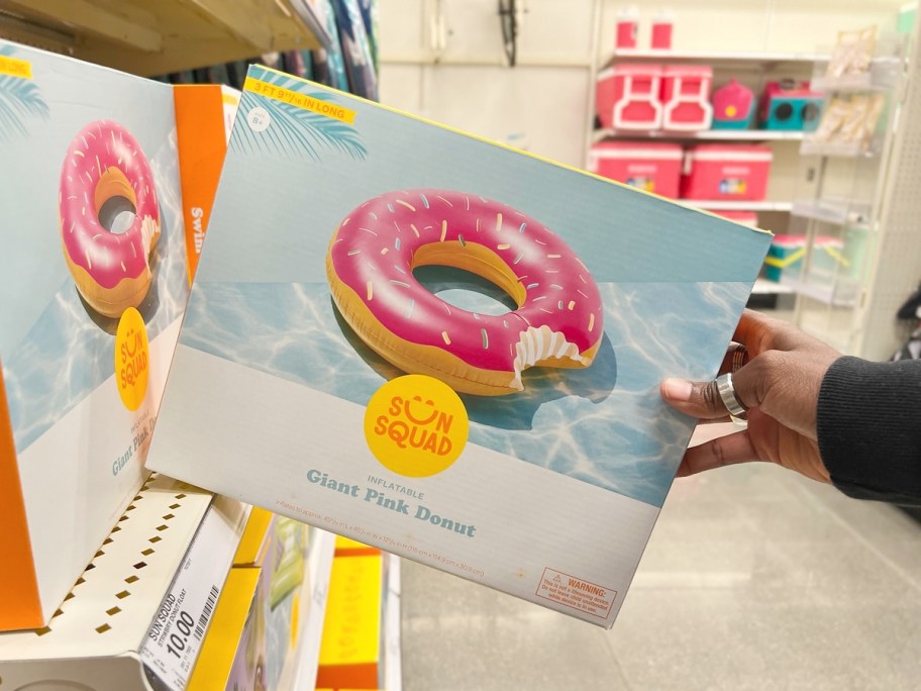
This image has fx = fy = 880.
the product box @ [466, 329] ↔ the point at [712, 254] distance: 14.5 cm.
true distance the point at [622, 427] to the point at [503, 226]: 13.3 cm.
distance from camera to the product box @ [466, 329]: 48.6 cm.
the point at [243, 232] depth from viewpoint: 48.8 cm.
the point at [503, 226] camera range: 49.8 cm.
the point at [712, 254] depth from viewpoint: 49.6 cm.
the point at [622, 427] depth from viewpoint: 50.2 cm.
